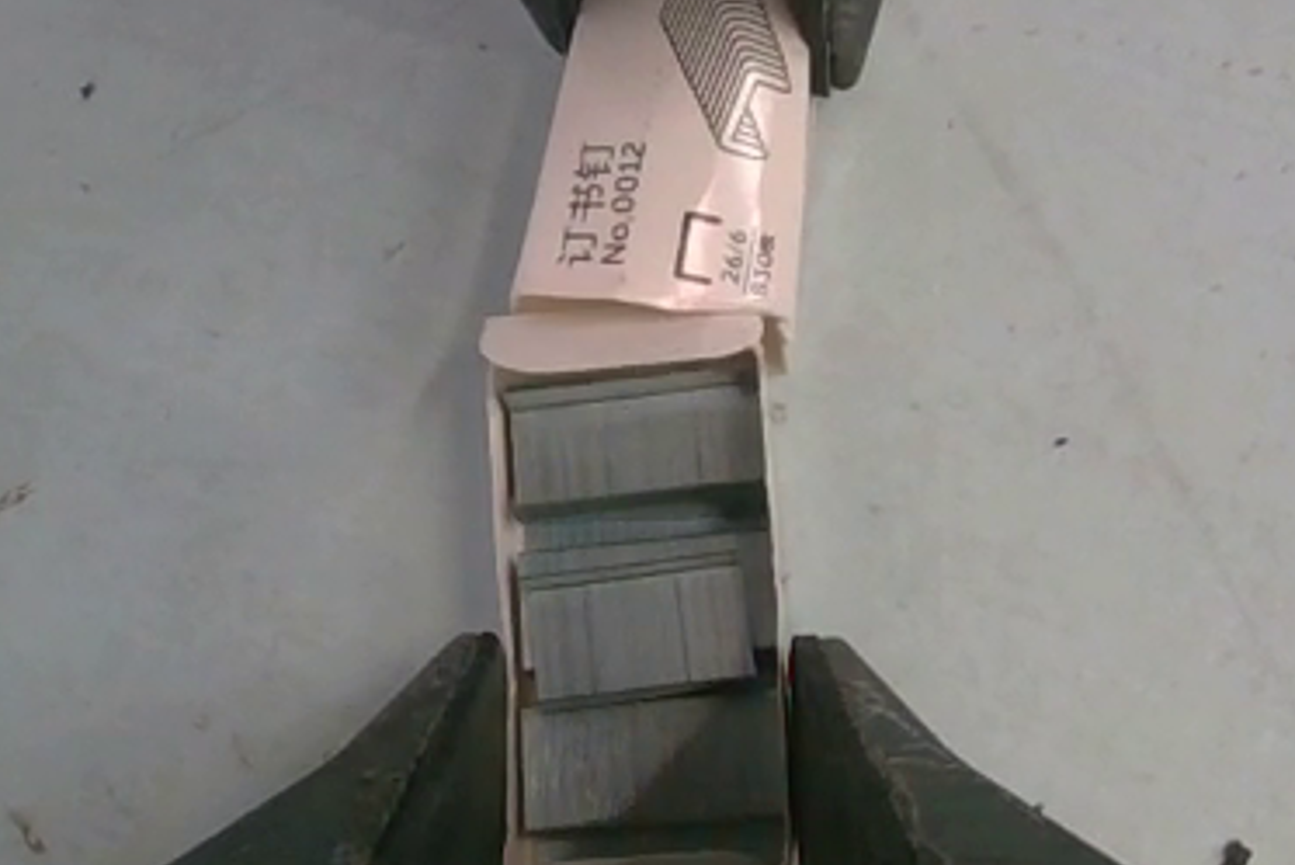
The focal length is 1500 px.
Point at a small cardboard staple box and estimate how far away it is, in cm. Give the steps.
Pixel: (630, 349)
Edge pixels: (487, 390), (764, 393)
Apparent span = √((764 - 487)² + (393 - 390)²) = 277 px
True span ≈ 2.9 cm
Distance from the camera = focal length · true span / apparent span = 1500 · 2.9 / 277 = 15.7 cm
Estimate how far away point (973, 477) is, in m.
0.161
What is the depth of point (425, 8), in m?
0.185
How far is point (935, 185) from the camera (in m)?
0.171
